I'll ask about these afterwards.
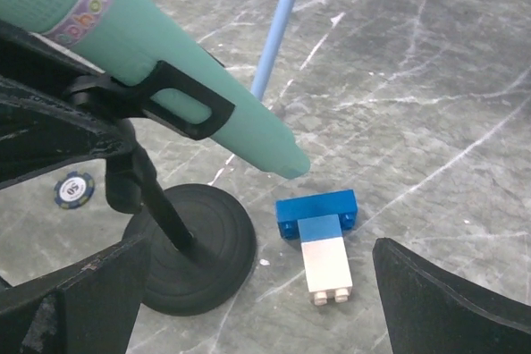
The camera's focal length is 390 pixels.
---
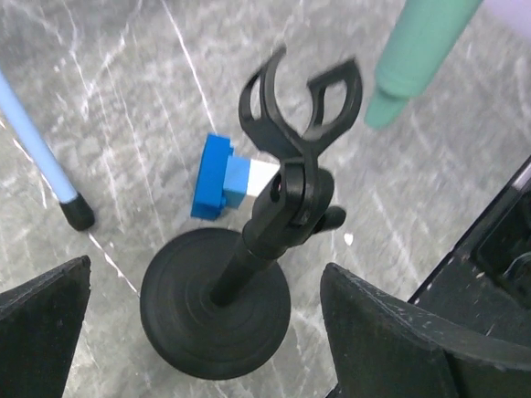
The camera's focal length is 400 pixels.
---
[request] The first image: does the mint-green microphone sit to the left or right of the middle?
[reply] left
